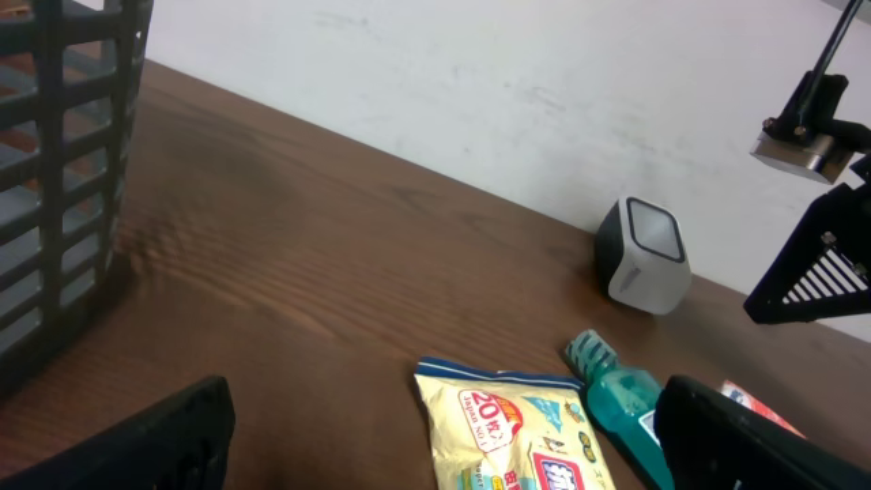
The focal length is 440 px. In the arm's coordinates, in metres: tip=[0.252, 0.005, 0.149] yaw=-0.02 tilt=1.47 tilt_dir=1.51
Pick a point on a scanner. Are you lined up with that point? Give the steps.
Scanner: at (643, 252)
Spot straight below the gripper: below the picture
Gap right in the picture ≈ 0.276 m
Gap up in the picture ≈ 0.341 m
Picture right, in the arm's axes = (cos(yaw), sin(yaw)) = (cos(-0.02), sin(-0.02)) = (1.000, -0.020)
Picture up, in the arm's axes = (-sin(yaw), cos(yaw)) = (0.020, 1.000)
Move = gap right * picture right + gap up * picture up = 0.276 * (1.000, -0.020) + 0.341 * (0.020, 1.000) = (0.283, 0.335) m
New position = tip + move = (0.252, 0.005) + (0.283, 0.335) = (0.535, 0.340) m
Distance to move = sqrt(0.283^2 + 0.335^2) = 0.439 m
Lined up (within 0.02 m)? 0.439 >= 0.02, so no
